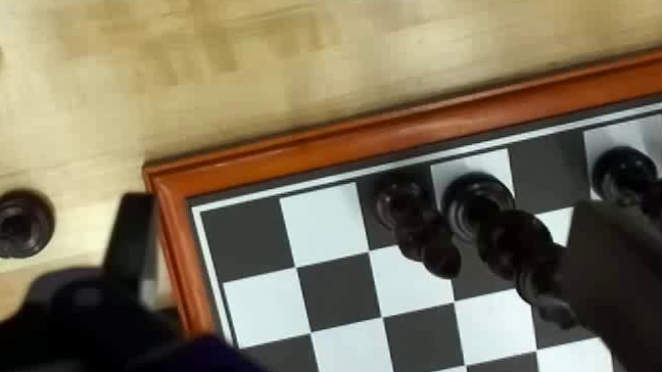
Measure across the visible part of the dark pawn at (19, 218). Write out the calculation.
True size: about 3.8 cm
Endpoints: (19, 188), (19, 259)
Apparent size = 259 - 188 = 71 px
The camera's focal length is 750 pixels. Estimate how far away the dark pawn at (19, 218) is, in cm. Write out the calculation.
Distance = focal length * true size / apparent size = 750 * 3.8 / 71 = 40.1 cm
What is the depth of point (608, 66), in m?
0.39
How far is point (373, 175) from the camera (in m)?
0.39
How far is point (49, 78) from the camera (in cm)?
39.3
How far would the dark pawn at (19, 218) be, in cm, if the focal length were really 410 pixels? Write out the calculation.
Distance = focal length * true size / apparent size = 410 * 3.8 / 71 = 21.9 cm
